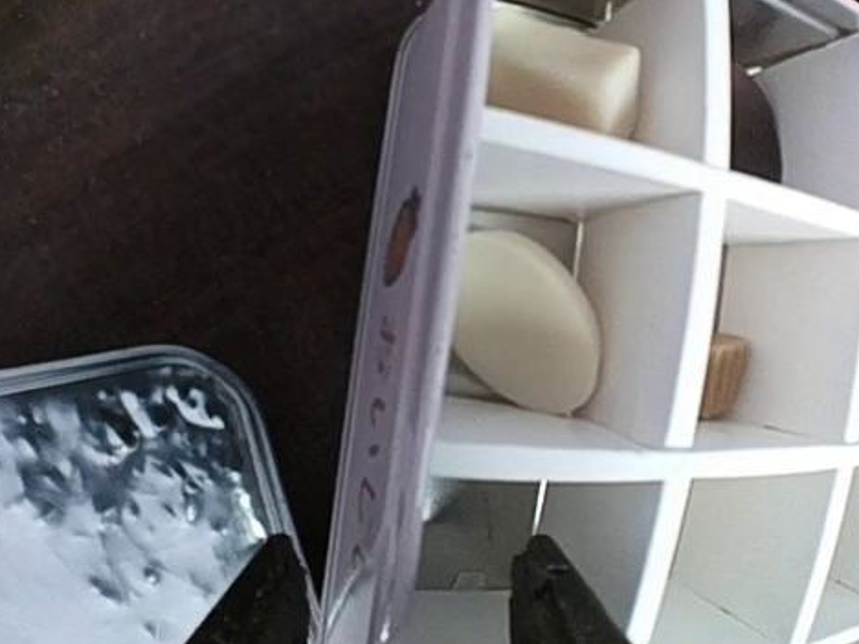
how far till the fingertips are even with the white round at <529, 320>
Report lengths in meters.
0.032 m.
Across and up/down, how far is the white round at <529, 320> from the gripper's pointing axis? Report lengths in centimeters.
2.2 cm right, 2.9 cm up.
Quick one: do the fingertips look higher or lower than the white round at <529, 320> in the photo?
Lower.
